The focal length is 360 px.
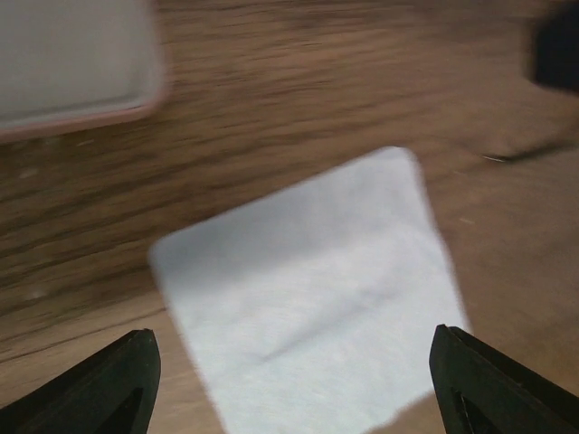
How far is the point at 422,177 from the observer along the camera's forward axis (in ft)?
0.641

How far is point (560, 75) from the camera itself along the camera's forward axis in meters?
0.081

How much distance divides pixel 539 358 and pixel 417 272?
113 millimetres

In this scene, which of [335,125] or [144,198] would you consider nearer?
[144,198]

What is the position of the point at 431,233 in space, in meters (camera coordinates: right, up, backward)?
(0.077, -0.008, -0.198)

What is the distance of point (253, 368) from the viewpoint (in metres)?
0.166

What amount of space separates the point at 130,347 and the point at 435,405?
0.606ft

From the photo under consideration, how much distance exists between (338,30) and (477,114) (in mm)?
96

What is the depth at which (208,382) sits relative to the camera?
0.523 feet

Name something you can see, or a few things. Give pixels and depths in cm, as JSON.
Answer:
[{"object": "cloth", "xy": [308, 298], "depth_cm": 17.4}]

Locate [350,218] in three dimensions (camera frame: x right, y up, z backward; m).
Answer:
(0.029, 0.001, -0.182)

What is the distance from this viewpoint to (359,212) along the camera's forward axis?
0.601ft

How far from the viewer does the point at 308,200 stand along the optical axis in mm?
174

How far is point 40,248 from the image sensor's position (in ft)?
0.454

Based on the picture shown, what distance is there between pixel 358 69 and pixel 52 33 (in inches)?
5.37

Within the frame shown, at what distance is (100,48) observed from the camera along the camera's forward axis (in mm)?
144

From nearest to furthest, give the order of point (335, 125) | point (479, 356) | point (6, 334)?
point (479, 356), point (6, 334), point (335, 125)

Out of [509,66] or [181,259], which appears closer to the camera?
[181,259]
